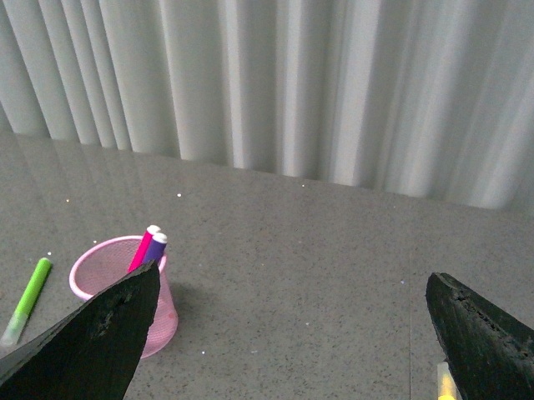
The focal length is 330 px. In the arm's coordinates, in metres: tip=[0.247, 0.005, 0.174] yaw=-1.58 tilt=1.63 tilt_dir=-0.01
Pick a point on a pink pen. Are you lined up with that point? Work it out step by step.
Pink pen: pixel (153, 229)
Where the gripper would land, going straight down: below the picture
Offset right in the picture ~ -0.128 m
Offset up in the picture ~ 0.208 m
Picture right, in the arm's axes = (cos(yaw), sin(yaw)) = (cos(-1.58), sin(-1.58)) = (-0.009, -1.000)
Picture up, in the arm's axes = (-sin(yaw), cos(yaw)) = (1.000, -0.009)
Move = offset right * picture right + offset up * picture up = -0.128 * (-0.009, -1.000) + 0.208 * (1.000, -0.009) = (0.209, 0.126) m
Target = tip + move = (0.247, 0.005) + (0.209, 0.126) = (0.456, 0.131) m
Distance to move = sqrt(0.209**2 + 0.126**2) = 0.244 m
Lined up (within 0.02 m)? 0.244 >= 0.02, so no
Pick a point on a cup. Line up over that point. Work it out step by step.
Cup: pixel (104, 262)
Where the gripper would land, going straight down: below the picture
Offset right in the picture ~ -0.186 m
Offset up in the picture ~ 0.203 m
Picture right, in the arm's axes = (cos(yaw), sin(yaw)) = (cos(-1.58), sin(-1.58)) = (-0.009, -1.000)
Picture up, in the arm's axes = (-sin(yaw), cos(yaw)) = (1.000, -0.009)
Move = offset right * picture right + offset up * picture up = -0.186 * (-0.009, -1.000) + 0.203 * (1.000, -0.009) = (0.205, 0.184) m
Target = tip + move = (0.247, 0.005) + (0.205, 0.184) = (0.452, 0.189) m
Distance to move = sqrt(0.205**2 + 0.184**2) = 0.275 m
Lined up to begin with (within 0.02 m)? 0.275 >= 0.02, so no
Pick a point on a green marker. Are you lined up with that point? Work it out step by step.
Green marker: pixel (22, 310)
Where the gripper would land, going straight down: below the picture
Offset right in the picture ~ -0.303 m
Offset up in the picture ~ 0.206 m
Picture right, in the arm's axes = (cos(yaw), sin(yaw)) = (cos(-1.58), sin(-1.58)) = (-0.009, -1.000)
Picture up, in the arm's axes = (-sin(yaw), cos(yaw)) = (1.000, -0.009)
Move = offset right * picture right + offset up * picture up = -0.303 * (-0.009, -1.000) + 0.206 * (1.000, -0.009) = (0.209, 0.301) m
Target = tip + move = (0.247, 0.005) + (0.209, 0.301) = (0.456, 0.306) m
Distance to move = sqrt(0.209**2 + 0.301**2) = 0.366 m
Lined up (within 0.02 m)? 0.366 >= 0.02, so no
